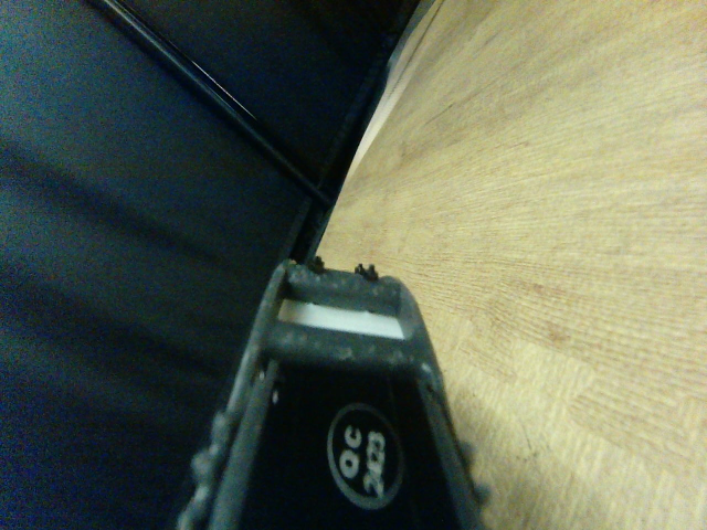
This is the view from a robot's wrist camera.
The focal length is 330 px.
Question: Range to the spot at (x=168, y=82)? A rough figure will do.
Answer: 0.68 metres

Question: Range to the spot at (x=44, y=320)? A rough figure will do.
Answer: 0.57 metres

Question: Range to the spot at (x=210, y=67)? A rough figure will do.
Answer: 0.71 metres

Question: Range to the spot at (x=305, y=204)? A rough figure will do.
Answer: 0.81 metres

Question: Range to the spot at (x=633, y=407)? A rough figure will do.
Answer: 0.10 metres

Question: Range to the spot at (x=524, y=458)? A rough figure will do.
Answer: 0.12 metres

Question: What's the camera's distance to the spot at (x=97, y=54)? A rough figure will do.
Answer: 0.63 metres

